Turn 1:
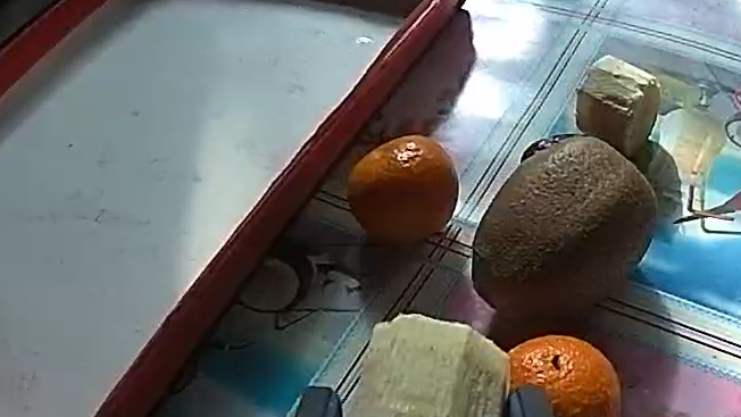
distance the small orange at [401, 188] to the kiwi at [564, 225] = 5.3 cm
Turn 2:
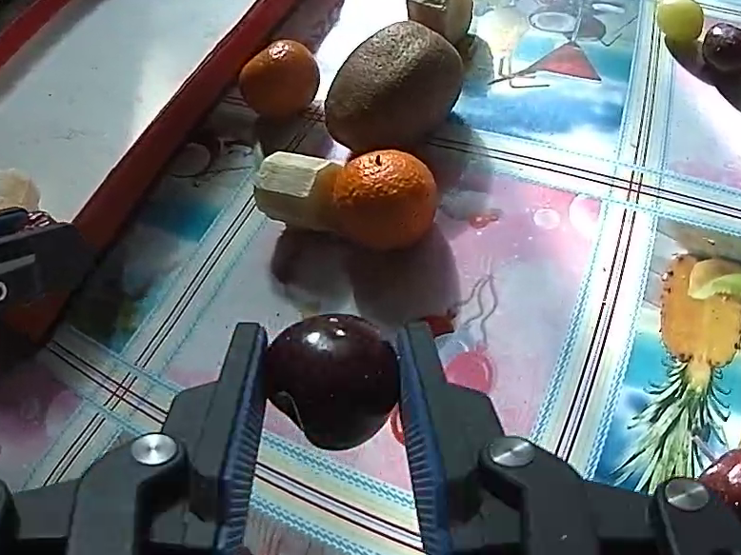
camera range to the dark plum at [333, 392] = 10.3 cm
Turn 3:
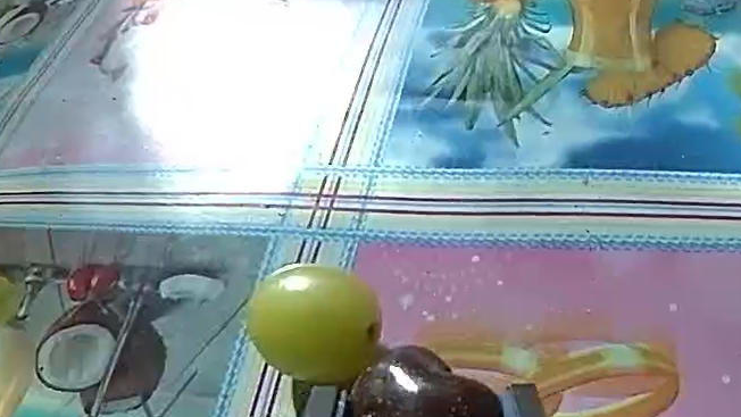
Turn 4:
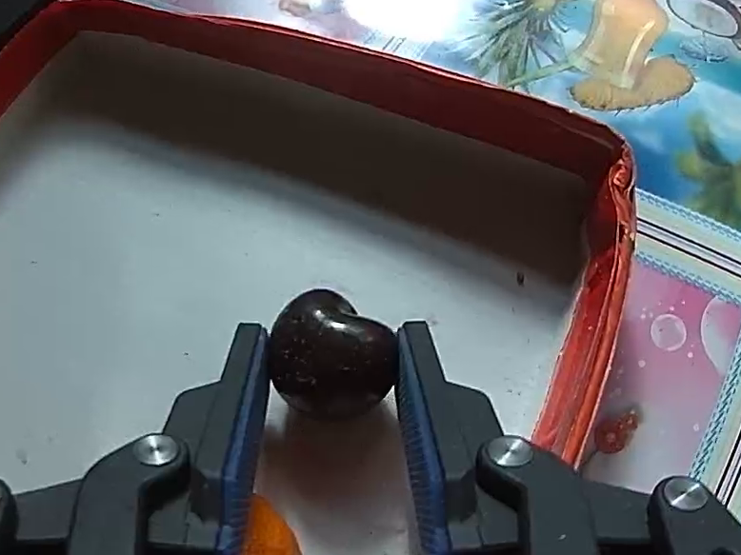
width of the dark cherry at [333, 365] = 2.6 cm
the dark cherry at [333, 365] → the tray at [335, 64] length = 8.4 cm
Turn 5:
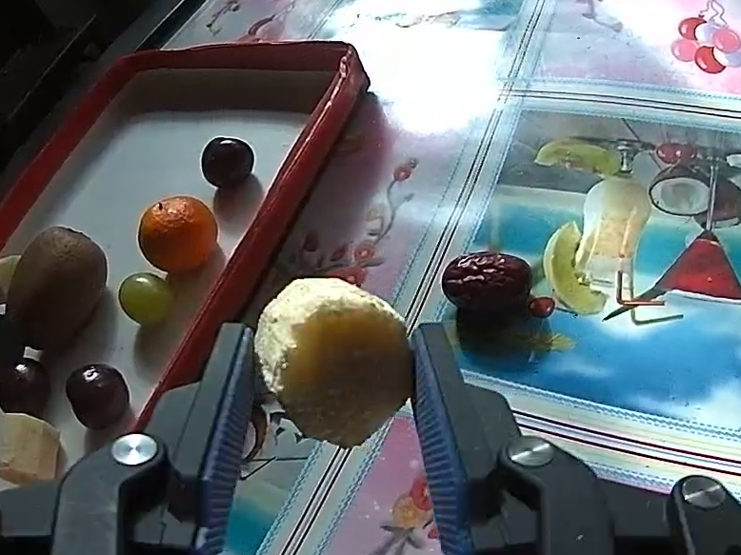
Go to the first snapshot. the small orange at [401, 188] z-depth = 21.5 cm
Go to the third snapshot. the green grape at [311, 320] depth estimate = 12.5 cm
